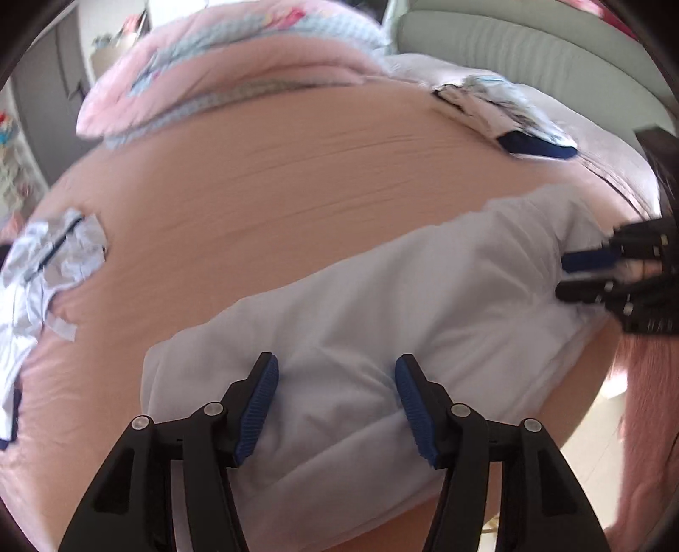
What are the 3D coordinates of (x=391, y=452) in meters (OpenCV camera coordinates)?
(0.024, 0.069, 0.094)

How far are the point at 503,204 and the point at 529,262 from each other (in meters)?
0.050

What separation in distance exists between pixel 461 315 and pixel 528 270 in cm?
7.2

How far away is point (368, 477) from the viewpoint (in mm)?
89

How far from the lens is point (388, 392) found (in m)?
0.111

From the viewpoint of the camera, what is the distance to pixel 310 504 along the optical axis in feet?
0.274

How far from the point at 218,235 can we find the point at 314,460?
0.616ft

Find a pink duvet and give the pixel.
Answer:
(238, 72)

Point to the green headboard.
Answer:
[531,55]

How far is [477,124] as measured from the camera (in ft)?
1.054

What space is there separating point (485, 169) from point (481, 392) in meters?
0.276

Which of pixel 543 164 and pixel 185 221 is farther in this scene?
pixel 543 164

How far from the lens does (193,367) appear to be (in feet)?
0.367

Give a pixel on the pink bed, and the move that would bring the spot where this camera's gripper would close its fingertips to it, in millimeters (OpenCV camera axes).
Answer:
[297, 170], offset (-41, -164, 131)

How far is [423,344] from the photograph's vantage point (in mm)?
123

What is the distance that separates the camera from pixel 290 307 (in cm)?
13.8

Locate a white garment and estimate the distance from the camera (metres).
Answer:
(382, 323), 0.131 metres

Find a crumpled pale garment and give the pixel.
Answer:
[51,255]

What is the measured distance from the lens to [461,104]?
32.5 centimetres

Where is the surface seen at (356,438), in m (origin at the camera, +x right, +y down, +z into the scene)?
(0.009, 0.063, 0.097)

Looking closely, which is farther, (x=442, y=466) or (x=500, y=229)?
(x=500, y=229)

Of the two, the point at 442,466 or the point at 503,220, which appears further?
the point at 503,220
